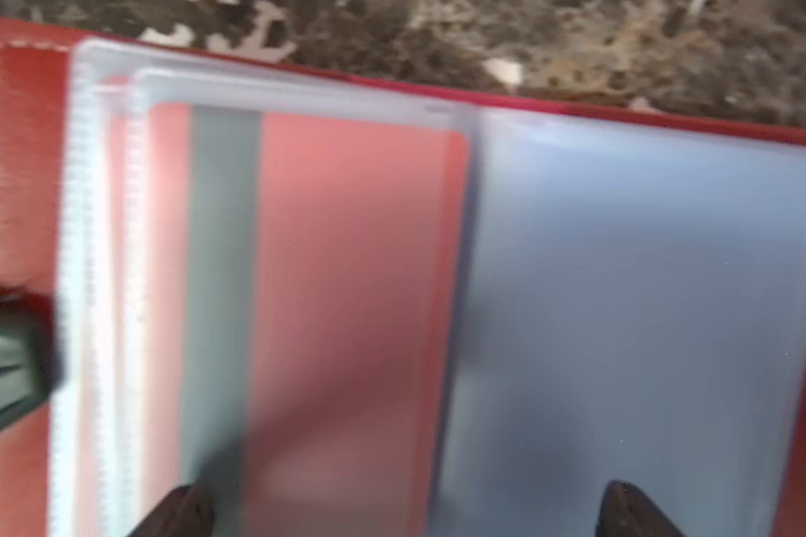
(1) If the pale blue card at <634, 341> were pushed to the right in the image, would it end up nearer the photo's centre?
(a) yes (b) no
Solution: b
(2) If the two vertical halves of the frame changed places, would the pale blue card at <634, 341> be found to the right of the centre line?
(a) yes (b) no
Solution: b
